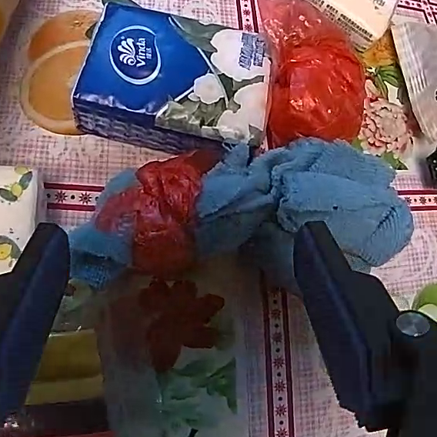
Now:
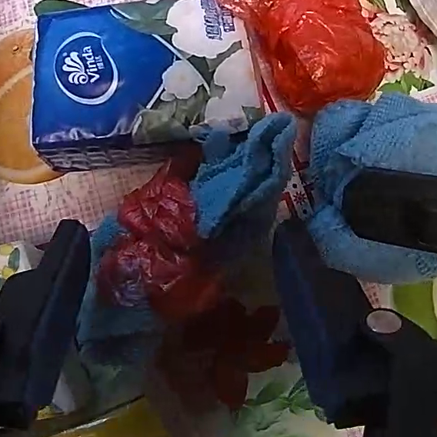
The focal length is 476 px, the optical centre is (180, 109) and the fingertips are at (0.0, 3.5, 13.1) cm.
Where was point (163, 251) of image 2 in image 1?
[162, 211]
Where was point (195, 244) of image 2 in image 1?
[191, 218]
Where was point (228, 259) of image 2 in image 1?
[205, 244]
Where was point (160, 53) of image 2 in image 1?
[198, 63]
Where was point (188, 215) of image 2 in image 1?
[194, 193]
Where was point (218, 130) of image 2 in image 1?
[227, 138]
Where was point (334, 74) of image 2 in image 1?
[327, 124]
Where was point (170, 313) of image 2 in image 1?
[148, 263]
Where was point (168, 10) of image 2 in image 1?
[214, 33]
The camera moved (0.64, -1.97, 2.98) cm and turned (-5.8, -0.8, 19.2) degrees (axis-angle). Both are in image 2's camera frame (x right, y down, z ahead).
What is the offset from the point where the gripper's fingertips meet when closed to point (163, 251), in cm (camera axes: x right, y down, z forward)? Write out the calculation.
Same point in image 1: (162, 211)
Lens distortion: small
Without the rotation = (162, 211) rotated by (5.8, 0.8, -19.2) degrees = (195, 162)
Shift in y = 162 - 251 = -89 px
Pixels from centre = 162 - 109 = 53 px
Depth = (focal length × move down - pixels from centre × move ahead) / shift = (476 × (-1.97) - 53 × 2.98) / (-89) = (-937.72 - 157.94) / (-89) = -1095.66 / (-89) = 12.3 cm
Right of the camera = (x - centre x) × depth / focal length = (163 - 180) × 12.3 / 476 = -0.4 cm
Down from the camera = (y - centre y) × depth / focal length = (251 - 109) × 12.3 / 476 = 3.7 cm
Offset = (right, down, depth) - fingertips = (-0.4, 3.7, 12.3) - (0.0, 3.5, 13.1) = (-0.4, 0.2, -0.8) cm
Between the fingers? yes
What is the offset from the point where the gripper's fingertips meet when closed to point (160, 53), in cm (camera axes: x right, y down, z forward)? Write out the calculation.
Same point in image 1: (198, 63)
Lens distortion: small
Without the rotation = (198, 63) rotated by (5.8, 0.8, -19.2) degrees = (180, 10)
Shift in y = 10 - 53 = -43 px
Pixels from centre = 10 - 109 = -99 px
Depth = (focal length × move down - pixels from centre × move ahead) / shift = (476 × (-1.97) - (-99) × 2.98) / (-43) = (-937.72 - (-295.02)) / (-43) = -642.7 / (-43) = 14.9 cm
Right of the camera = (x - centre x) × depth / focal length = (160 - 180) × 14.9 / 476 = -0.6 cm
Down from the camera = (y - centre y) × depth / focal length = (53 - 109) × 14.9 / 476 = -1.8 cm
Offset = (right, down, depth) - fingertips = (-0.6, -1.8, 14.9) - (0.0, 3.5, 13.1) = (-0.6, -5.3, 1.8) cm
Between the fingers? no
